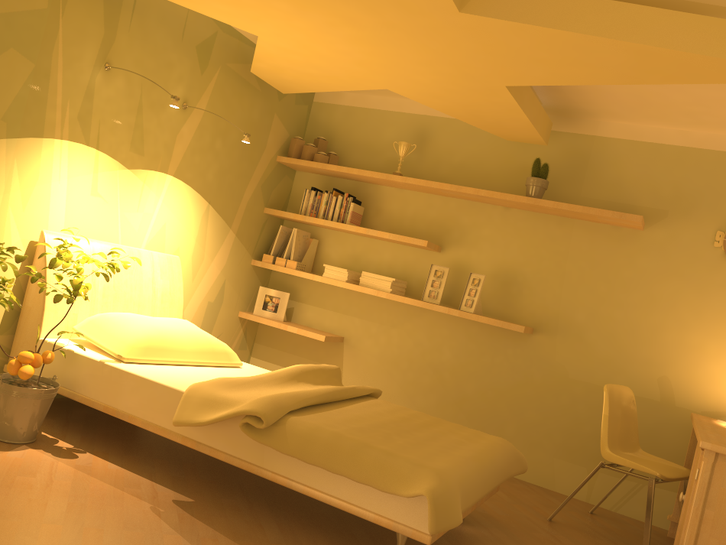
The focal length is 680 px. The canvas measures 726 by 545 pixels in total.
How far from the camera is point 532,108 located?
394 cm

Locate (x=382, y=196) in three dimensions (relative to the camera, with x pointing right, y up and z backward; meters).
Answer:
(0.14, 0.57, -5.03)

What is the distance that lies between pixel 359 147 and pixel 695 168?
232 cm

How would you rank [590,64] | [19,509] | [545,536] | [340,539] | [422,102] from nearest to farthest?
1. [19,509]
2. [340,539]
3. [590,64]
4. [545,536]
5. [422,102]

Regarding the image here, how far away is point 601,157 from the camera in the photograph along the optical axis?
14.4ft

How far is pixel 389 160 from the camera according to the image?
198 inches

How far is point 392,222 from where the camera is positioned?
4.97 m

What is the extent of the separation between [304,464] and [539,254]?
2.50 metres

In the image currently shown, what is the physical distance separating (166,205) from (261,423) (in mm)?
2024

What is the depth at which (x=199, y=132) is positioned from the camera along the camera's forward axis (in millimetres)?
4286

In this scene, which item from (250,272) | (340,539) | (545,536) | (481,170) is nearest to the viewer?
(340,539)

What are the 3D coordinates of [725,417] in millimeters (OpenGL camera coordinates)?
(2123, -850, -3948)

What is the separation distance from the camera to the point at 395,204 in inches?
196

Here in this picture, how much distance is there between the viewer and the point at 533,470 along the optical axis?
4365mm

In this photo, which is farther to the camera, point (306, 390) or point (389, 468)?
point (306, 390)

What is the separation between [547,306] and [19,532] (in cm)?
330

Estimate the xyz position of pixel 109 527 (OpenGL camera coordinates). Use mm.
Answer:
(-866, -870, -2327)

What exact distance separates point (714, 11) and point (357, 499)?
7.79ft

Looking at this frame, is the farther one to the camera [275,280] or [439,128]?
[275,280]

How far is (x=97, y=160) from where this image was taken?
363cm

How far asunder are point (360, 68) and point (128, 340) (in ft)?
6.20

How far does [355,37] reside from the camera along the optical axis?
10.8 feet

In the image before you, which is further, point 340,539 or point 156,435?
point 156,435
